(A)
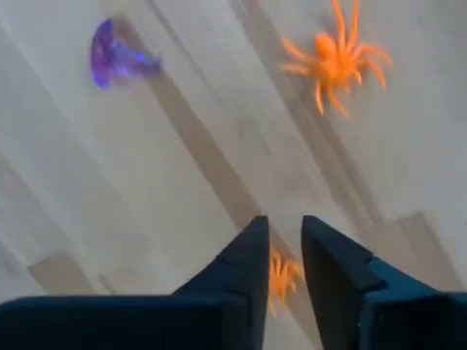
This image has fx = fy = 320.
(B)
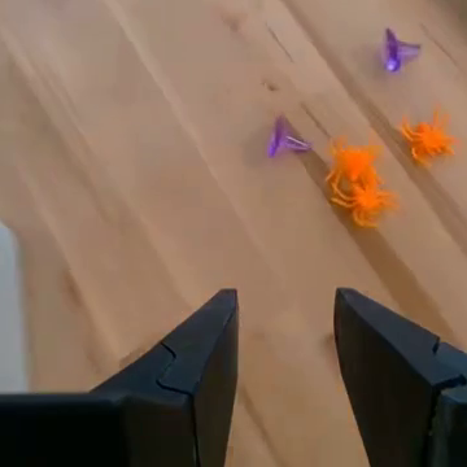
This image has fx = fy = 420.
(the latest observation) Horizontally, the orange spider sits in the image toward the right.
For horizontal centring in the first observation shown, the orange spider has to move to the left.
